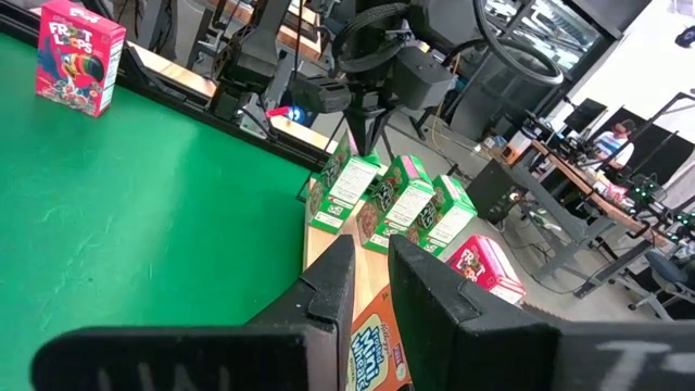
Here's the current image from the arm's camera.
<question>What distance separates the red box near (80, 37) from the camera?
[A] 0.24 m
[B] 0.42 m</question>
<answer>B</answer>
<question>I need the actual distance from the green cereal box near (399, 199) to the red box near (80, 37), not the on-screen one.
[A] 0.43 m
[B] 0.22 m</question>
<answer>A</answer>
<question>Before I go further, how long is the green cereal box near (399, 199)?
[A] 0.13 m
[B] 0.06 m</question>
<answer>A</answer>
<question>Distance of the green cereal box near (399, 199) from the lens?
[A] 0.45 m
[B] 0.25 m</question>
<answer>A</answer>
